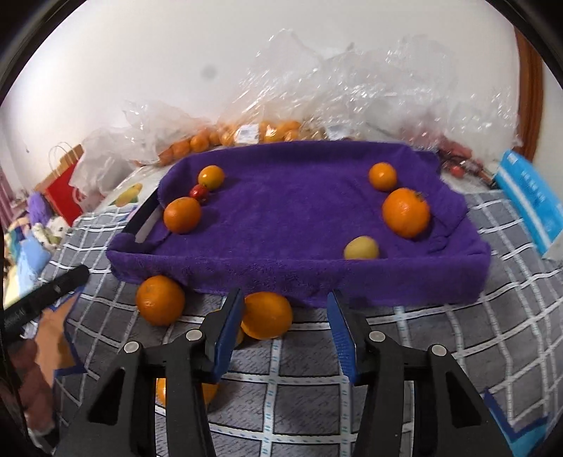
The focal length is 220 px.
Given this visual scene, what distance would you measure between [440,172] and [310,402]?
1.064 feet

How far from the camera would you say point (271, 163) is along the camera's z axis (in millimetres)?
286

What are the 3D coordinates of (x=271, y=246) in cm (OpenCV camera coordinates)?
(-1.3, 0.6, 18.7)

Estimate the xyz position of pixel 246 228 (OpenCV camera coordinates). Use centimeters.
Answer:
(-3.8, -1.1, 20.8)

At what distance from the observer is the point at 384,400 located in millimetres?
42

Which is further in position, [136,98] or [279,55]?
[136,98]

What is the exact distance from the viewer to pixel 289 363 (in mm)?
119

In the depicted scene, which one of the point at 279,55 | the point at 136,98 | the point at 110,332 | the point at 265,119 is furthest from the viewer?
the point at 136,98

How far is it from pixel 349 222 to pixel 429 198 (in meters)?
0.092

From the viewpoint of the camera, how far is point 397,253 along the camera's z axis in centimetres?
16.2

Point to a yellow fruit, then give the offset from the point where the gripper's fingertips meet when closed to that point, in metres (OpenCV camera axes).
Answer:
(361, 248), offset (0.053, -0.030, 0.018)

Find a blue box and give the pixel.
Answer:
[531, 200]

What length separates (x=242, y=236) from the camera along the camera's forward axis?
0.656 ft

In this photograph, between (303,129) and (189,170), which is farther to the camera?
(303,129)

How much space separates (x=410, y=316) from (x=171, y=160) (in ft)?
1.552

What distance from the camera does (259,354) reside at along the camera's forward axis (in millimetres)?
126

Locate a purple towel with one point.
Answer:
(299,218)

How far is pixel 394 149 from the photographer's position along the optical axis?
0.810ft

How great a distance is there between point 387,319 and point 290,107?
0.366 m

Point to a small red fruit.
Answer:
(199, 192)

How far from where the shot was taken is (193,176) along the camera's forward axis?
0.288 m
